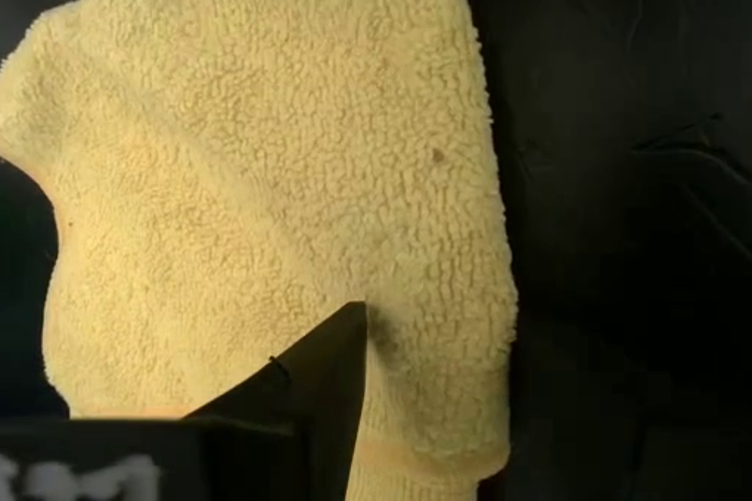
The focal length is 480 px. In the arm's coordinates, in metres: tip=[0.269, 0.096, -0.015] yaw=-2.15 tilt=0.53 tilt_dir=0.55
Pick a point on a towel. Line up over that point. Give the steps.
Towel: pixel (255, 177)
Where the gripper would land: (434, 317)
Error right in the image ≈ -0.041 m
Error up in the image ≈ 0.032 m
Image right, in the arm's axes = (cos(yaw), sin(yaw)) = (cos(-2.15), sin(-2.15)) = (-0.547, -0.837)
Image up, in the arm's axes = (-sin(yaw), cos(yaw)) = (0.837, -0.547)
Move = error right × image right + error up × image up = -0.041 × (-0.547, -0.837) + 0.032 × (0.837, -0.547) = (0.049, 0.017) m
New position = tip + move = (0.269, 0.096) + (0.049, 0.017) = (0.318, 0.113) m
Length of the move = √(0.049² + 0.017²) = 0.052 m
Lined up already (within 0.02 m)? 0.052 ≥ 0.02, so no
